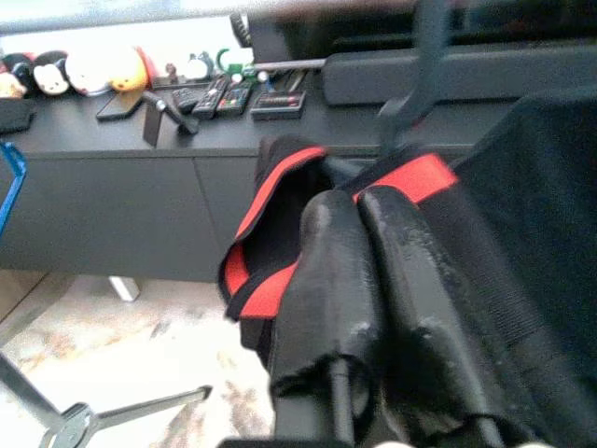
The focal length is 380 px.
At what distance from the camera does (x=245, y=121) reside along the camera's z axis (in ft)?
2.350

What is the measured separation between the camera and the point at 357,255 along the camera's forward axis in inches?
2.51

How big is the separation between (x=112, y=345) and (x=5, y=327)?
1.286 ft

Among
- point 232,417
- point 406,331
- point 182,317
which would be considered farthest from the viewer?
point 182,317

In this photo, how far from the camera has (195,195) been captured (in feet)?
2.326

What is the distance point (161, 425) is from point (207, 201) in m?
0.532

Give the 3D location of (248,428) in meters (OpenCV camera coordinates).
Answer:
(-0.114, 0.454, 0.815)

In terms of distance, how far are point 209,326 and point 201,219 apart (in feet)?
1.430

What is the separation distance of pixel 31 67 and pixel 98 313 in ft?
2.309

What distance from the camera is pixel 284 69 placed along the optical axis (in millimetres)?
822

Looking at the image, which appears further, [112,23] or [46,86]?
[46,86]

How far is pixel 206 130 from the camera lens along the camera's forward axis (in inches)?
27.95

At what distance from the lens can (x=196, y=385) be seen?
91.3cm

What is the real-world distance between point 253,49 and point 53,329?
38.80 inches

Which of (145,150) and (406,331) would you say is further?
(145,150)

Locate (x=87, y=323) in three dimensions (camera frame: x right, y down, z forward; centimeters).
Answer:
(-63.9, 30.9, 111.6)

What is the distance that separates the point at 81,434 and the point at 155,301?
0.593 meters

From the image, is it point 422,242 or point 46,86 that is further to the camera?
point 46,86

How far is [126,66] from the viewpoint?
932 mm

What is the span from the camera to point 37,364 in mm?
1018

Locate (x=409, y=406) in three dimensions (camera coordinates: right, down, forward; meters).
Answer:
(0.017, 0.030, 0.060)

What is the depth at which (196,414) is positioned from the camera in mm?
853

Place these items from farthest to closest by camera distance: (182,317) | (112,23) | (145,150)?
(182,317)
(145,150)
(112,23)
